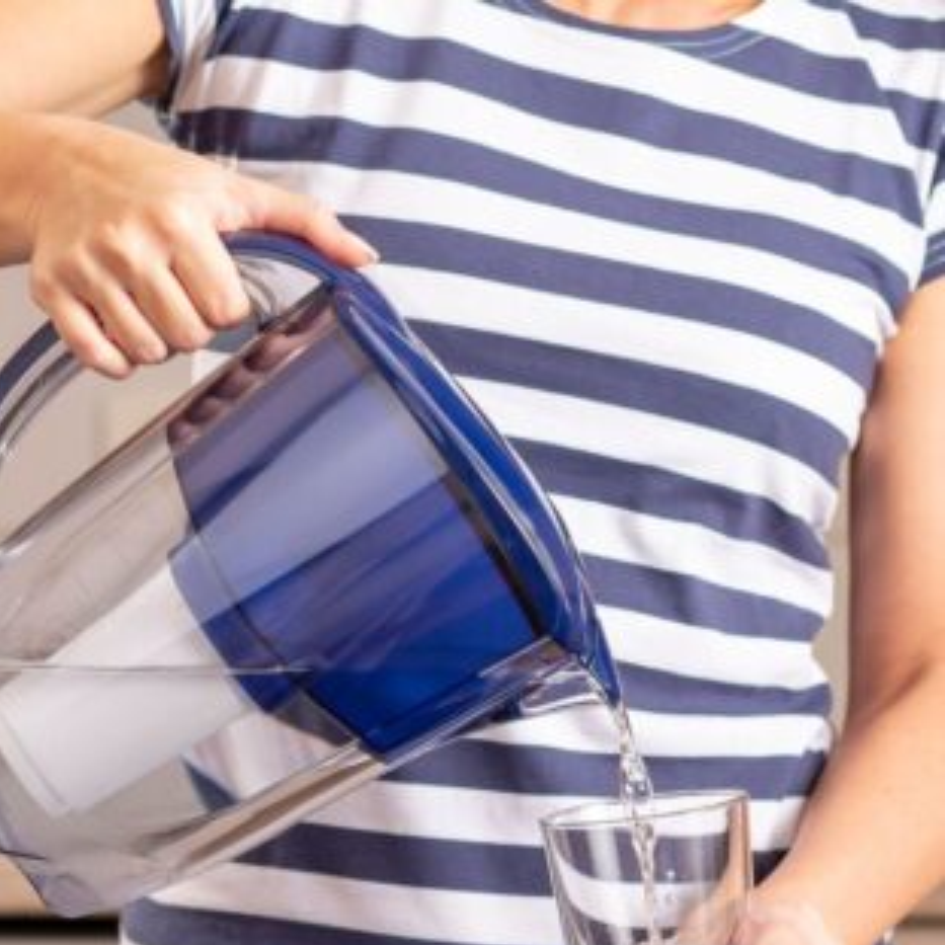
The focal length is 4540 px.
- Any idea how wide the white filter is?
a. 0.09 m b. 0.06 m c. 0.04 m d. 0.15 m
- b
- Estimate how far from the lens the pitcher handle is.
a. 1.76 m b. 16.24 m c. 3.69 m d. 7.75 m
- a
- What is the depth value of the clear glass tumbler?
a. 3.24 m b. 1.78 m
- b
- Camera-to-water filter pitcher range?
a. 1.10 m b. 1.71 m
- b
